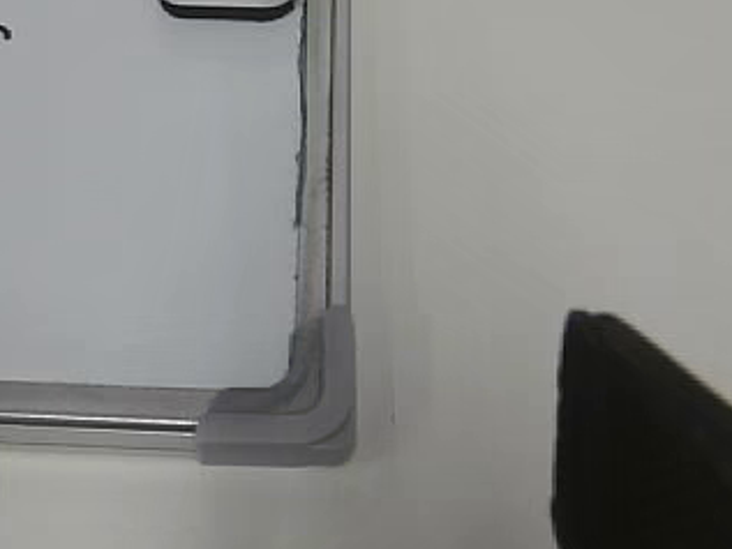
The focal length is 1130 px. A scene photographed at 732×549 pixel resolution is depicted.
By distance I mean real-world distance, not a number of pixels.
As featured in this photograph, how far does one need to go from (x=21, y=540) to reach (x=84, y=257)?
3.70 inches

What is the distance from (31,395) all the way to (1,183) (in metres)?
0.087

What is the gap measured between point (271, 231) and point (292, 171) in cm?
2.7

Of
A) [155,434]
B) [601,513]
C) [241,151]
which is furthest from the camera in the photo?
[241,151]

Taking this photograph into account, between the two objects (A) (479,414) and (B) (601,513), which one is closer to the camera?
(B) (601,513)

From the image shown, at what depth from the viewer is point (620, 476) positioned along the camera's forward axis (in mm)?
107

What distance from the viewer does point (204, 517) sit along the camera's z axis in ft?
1.124

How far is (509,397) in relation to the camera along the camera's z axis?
0.369 metres

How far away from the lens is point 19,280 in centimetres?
37.3

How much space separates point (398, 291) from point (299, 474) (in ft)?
0.238

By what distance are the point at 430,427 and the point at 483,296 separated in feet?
0.170

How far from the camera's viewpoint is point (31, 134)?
15.94 inches

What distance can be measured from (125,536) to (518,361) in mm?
135

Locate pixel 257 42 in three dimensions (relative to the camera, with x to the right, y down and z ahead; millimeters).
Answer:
(-42, -90, 434)

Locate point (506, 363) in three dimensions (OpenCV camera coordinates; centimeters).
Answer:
(4.5, 2.8, 37.6)

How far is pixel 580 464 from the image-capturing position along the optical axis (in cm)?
11.7

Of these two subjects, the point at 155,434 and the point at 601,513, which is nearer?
the point at 601,513

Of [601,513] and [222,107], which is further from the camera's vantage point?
[222,107]

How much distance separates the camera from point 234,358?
362mm

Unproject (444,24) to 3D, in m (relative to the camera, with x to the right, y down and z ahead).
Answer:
(0.032, -0.101, 0.455)

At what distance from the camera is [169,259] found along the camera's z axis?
38.0 centimetres

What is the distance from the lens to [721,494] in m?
0.090

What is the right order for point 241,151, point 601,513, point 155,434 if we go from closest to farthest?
point 601,513 → point 155,434 → point 241,151
